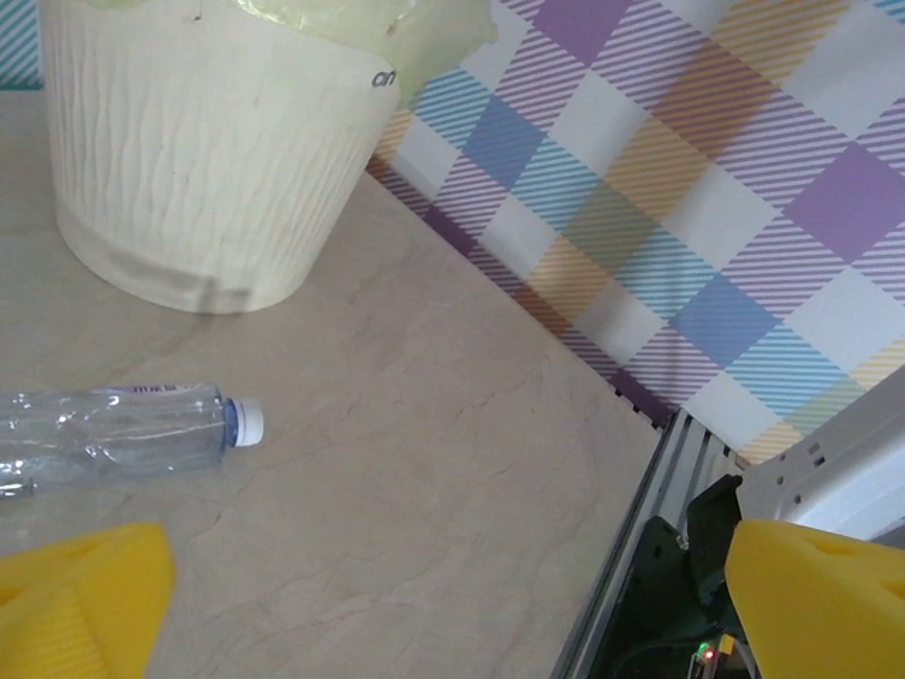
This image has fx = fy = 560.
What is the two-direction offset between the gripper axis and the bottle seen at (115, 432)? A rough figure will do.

188 mm to the left, 112 mm down

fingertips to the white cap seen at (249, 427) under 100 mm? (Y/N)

N

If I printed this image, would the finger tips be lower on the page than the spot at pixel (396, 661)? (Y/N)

N

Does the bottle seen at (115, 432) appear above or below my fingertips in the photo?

above

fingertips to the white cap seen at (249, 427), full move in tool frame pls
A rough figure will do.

129 mm to the left, 141 mm down, 238 mm forward

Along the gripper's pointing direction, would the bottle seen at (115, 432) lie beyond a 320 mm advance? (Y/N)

N

